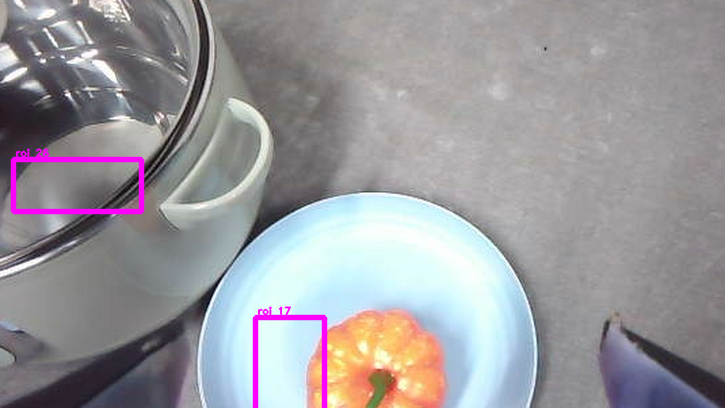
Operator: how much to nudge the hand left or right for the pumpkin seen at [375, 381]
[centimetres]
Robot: 1.0 centimetres left to line up with the pumpkin seen at [375, 381].
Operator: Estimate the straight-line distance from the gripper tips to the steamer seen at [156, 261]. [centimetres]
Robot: approx 22.2 centimetres
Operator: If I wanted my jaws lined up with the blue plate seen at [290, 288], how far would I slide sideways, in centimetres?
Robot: Around 6.8 centimetres left.
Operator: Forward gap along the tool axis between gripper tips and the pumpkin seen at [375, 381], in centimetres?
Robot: Looks like 15.1 centimetres.
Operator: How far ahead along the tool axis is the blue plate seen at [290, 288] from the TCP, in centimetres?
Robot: About 24.1 centimetres along the axis.
